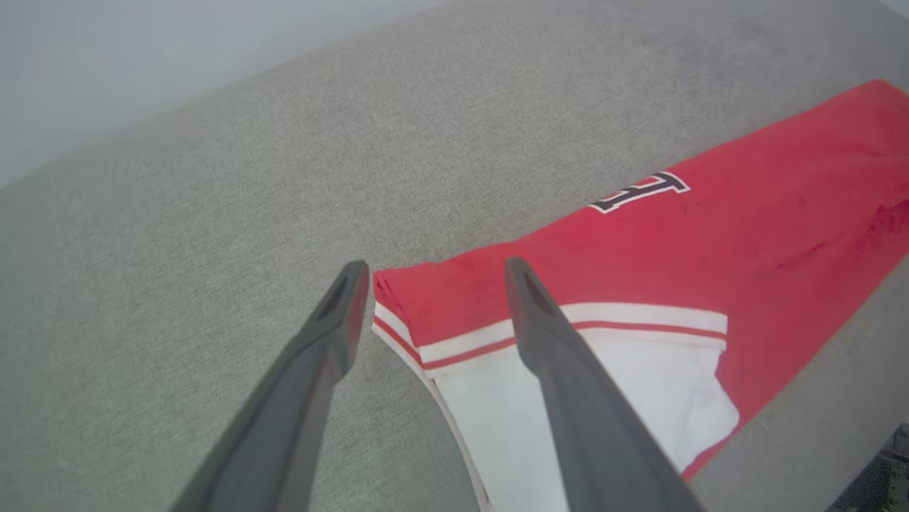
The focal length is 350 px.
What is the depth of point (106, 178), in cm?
27.0
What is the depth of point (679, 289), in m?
0.210
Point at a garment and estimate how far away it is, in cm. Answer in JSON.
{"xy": [714, 267], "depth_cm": 21.8}
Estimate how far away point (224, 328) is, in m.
0.207
